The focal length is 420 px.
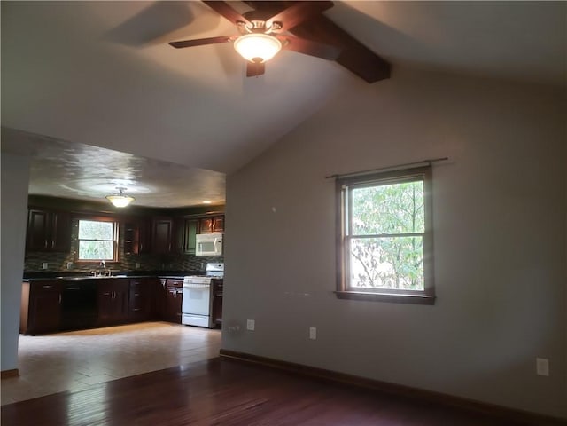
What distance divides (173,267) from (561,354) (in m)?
7.50

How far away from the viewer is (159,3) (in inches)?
102

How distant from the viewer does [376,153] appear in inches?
157

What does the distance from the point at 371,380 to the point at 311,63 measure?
2854 millimetres

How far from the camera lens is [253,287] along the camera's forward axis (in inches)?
191

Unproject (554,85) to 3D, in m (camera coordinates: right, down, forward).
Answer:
(1.95, -0.92, 3.05)

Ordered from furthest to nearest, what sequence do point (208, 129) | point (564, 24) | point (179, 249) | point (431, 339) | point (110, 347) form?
point (179, 249)
point (110, 347)
point (208, 129)
point (431, 339)
point (564, 24)

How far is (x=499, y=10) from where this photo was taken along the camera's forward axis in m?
2.24

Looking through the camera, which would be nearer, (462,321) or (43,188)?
(462,321)

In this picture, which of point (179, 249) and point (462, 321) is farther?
point (179, 249)

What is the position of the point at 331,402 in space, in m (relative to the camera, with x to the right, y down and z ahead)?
(0.39, 1.54, 3.44)

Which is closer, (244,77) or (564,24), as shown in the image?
(564,24)

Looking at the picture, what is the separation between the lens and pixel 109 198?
6508 mm

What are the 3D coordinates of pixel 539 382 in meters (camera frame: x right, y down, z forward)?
(1.82, 1.20, 3.00)

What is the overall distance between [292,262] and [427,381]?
1.73 meters

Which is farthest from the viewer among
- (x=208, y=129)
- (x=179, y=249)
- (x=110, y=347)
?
(x=179, y=249)

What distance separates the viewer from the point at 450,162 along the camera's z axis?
3541mm

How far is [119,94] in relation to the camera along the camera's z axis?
11.0 feet

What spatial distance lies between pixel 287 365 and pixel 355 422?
4.75 feet

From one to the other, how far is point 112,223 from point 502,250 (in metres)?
7.14

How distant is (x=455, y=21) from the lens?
2.52 meters

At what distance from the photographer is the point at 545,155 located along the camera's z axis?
10.1 feet

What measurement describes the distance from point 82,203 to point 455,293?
675cm
